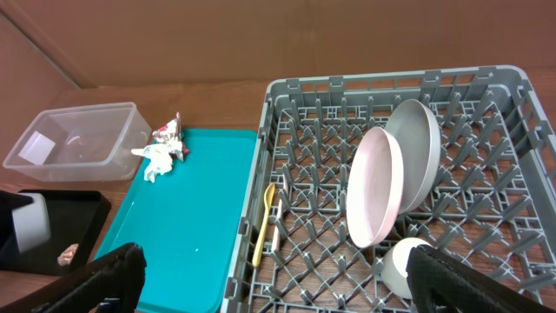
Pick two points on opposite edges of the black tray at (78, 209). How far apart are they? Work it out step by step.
Physical size ≈ 19.6 cm
Edges: (50, 274), (59, 190)
Size in pixels = √((59 − 50)² + (274 − 190)²) = 84 px
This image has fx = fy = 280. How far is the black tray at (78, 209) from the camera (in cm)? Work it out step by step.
Depth = focal length × physical size / size in pixels = 280 × 19.6 / 84 = 65.3 cm
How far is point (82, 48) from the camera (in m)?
0.84
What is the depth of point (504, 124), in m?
0.54
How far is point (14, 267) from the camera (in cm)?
62.8
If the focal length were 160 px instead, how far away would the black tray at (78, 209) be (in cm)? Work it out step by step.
Depth = focal length × physical size / size in pixels = 160 × 19.6 / 84 = 37.3 cm
